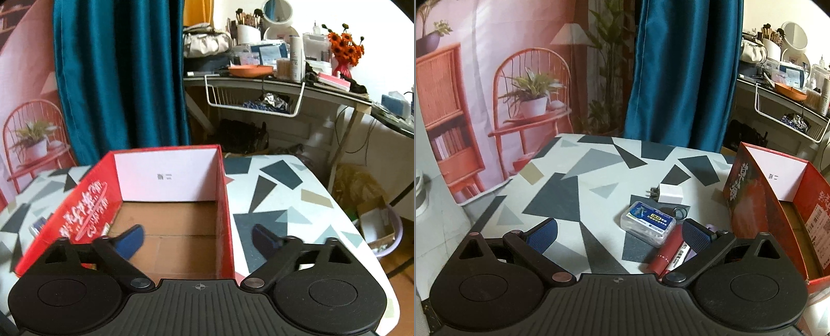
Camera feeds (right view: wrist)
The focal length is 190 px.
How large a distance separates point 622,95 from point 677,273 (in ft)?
4.098

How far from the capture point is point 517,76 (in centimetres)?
66.9

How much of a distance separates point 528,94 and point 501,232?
0.693 m

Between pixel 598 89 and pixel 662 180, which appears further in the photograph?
pixel 598 89

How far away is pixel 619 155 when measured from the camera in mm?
500

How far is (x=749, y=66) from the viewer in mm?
593

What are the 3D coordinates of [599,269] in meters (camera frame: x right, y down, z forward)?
(-0.027, 0.129, 0.241)

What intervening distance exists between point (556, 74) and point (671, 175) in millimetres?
733

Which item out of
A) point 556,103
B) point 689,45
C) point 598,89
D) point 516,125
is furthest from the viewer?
point 598,89

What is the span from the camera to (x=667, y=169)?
458 millimetres

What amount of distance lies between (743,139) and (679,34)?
730 mm

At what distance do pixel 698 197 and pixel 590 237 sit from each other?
0.234m

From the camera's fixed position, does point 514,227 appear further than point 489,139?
No

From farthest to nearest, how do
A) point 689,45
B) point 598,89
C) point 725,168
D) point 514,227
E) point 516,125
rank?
point 598,89 → point 516,125 → point 725,168 → point 689,45 → point 514,227

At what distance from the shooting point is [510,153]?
0.807 meters

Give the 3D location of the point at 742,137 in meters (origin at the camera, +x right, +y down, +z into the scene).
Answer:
(0.661, -0.196, 0.877)

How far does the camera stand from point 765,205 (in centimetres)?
20.5

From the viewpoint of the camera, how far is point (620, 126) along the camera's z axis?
1.288 m

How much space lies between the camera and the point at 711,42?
1.359ft

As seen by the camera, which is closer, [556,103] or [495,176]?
[495,176]

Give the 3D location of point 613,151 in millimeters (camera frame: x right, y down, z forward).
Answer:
(-15, -61, 513)

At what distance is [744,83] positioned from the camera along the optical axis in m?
0.561

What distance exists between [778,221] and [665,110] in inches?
17.30
